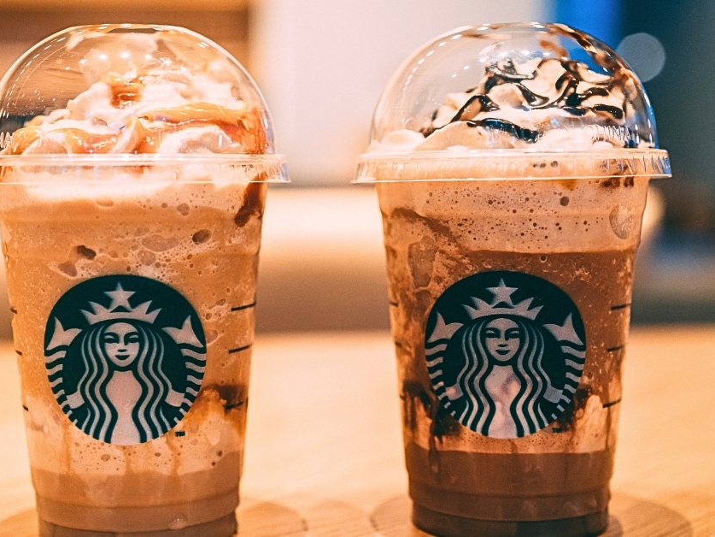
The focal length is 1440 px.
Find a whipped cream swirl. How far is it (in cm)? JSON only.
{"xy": [528, 111], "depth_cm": 46.4}
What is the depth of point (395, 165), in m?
0.471
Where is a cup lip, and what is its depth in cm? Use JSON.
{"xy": [512, 163], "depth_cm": 45.2}
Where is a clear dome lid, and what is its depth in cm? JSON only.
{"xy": [126, 111], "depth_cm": 46.1}
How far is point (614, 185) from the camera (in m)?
0.462
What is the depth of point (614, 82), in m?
0.477
